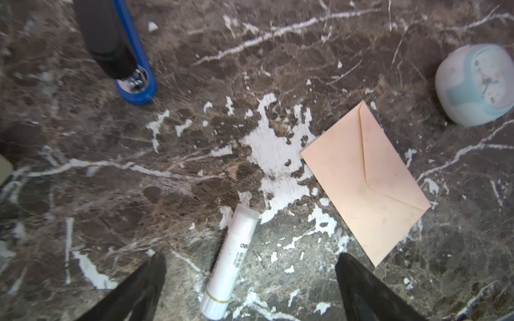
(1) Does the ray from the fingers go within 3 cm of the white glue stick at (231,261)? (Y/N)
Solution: N
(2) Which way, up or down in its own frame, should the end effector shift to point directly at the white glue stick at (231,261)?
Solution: down
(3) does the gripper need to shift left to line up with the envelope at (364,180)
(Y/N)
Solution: N
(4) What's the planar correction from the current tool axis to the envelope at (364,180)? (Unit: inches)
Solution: right 5.7 and down 1.3
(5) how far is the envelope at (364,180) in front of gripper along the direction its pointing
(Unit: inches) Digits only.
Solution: 4.9
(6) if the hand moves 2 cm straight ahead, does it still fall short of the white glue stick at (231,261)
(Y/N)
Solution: Y
